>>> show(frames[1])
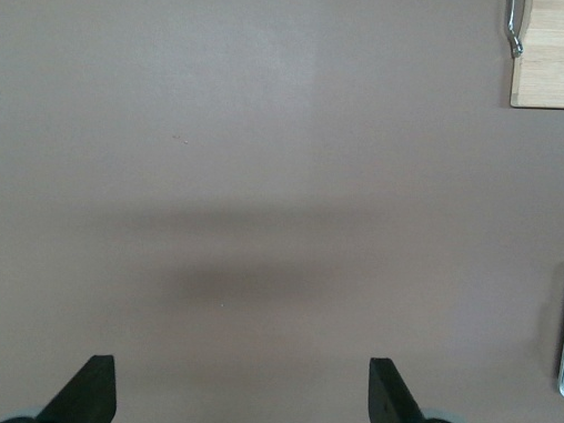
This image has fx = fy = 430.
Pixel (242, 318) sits 57 centimetres from the camera.
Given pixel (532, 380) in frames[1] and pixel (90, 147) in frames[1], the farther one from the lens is pixel (532, 380) in frames[1].
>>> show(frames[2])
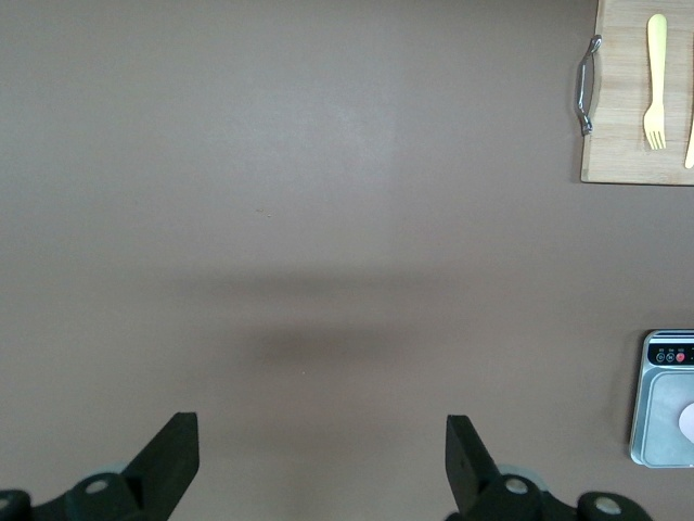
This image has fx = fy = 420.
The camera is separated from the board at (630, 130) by 53 centimetres.
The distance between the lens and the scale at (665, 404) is 58 centimetres.
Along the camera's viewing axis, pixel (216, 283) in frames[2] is 54 centimetres out.
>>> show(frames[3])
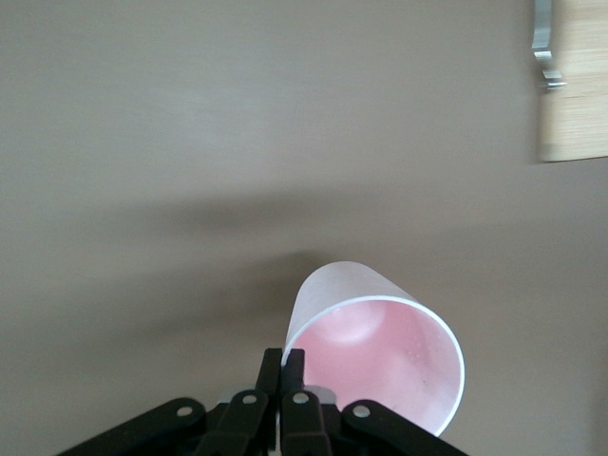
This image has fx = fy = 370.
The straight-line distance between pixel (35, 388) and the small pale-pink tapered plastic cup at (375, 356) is 28 centimetres.
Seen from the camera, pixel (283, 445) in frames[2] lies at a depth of 59 centimetres.
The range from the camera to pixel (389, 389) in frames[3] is 20 centimetres.
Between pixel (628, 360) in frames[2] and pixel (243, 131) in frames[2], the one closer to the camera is pixel (243, 131) in frames[2].
